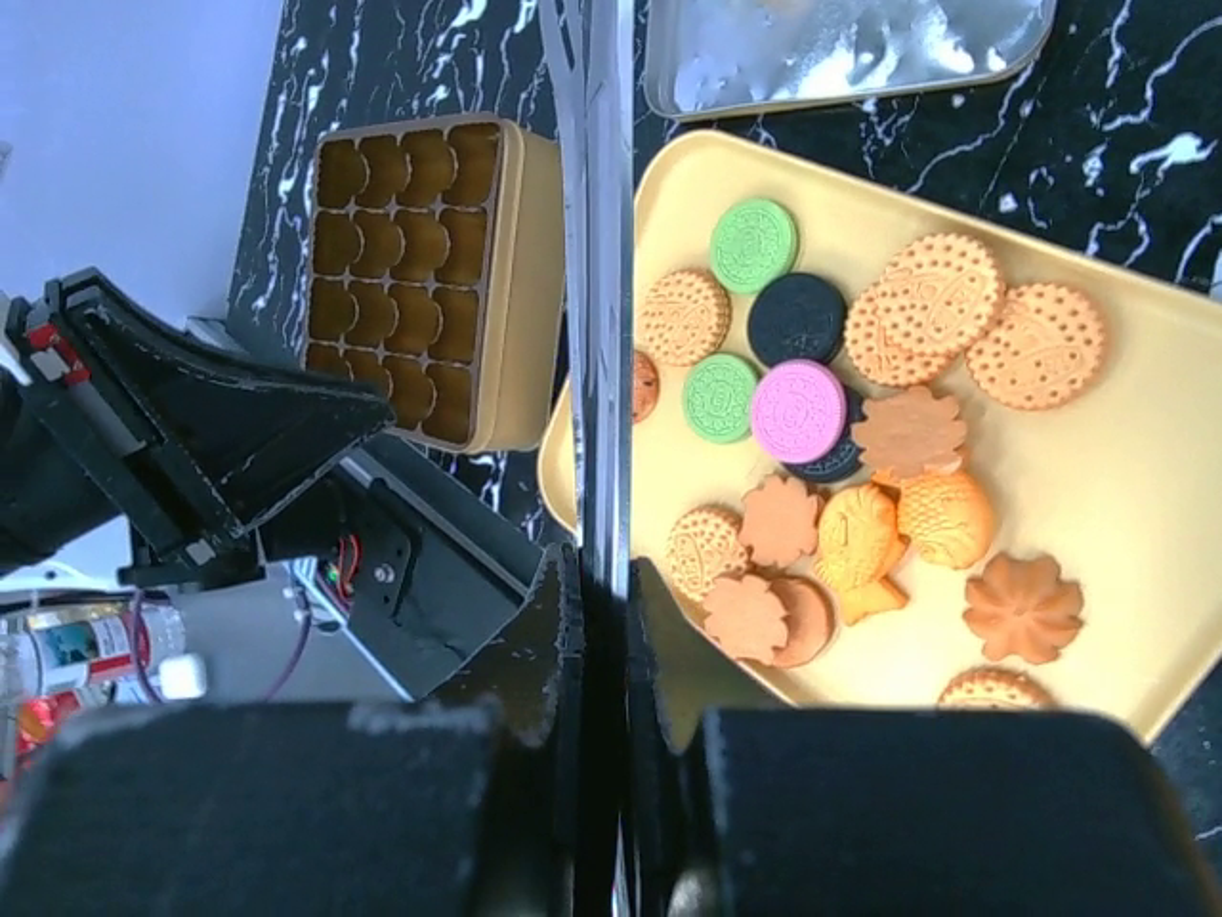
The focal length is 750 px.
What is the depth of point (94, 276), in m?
0.27
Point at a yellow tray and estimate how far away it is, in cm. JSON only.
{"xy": [1100, 482], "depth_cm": 27.7}
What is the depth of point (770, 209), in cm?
34.4
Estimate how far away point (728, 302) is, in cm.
36.5
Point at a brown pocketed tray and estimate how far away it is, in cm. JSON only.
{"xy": [440, 214], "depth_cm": 42.2}
